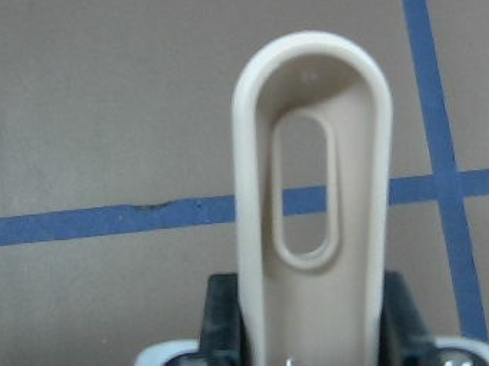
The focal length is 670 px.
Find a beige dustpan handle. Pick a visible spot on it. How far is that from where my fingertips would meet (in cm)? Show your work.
Where the fingertips would meet: at (307, 306), depth ≈ 15.9 cm
Beige dustpan handle: at (310, 306), depth ≈ 15.3 cm
Forward = object depth - fingertip depth = 15.3 - 15.9 = -0.6 cm
Right of the fingertips ≈ 0.0 cm
Down from the fingertips ≈ -0.1 cm
Straight-line distance = √(forward² + right² + down²) = √((-0.6)² + 0.0² + (-0.1)²) = 0.6 cm
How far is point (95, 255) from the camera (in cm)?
23.6
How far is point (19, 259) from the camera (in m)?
0.23
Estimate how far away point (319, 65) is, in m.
0.14
